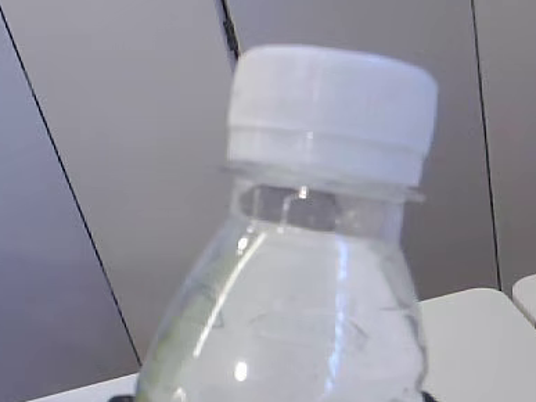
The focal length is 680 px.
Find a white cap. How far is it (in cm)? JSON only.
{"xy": [334, 112], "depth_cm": 9.7}
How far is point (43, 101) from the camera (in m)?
1.26
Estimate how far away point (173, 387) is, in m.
0.10
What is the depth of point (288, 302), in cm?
9.9
